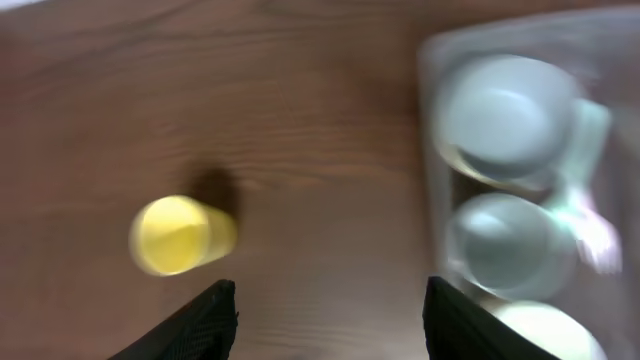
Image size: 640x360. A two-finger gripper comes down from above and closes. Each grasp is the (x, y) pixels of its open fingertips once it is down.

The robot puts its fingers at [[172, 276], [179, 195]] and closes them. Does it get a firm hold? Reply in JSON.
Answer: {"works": true}

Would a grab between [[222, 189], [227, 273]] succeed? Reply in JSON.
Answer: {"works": false, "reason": "slips"}

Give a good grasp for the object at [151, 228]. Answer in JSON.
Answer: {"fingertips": [[184, 279], [190, 193]]}

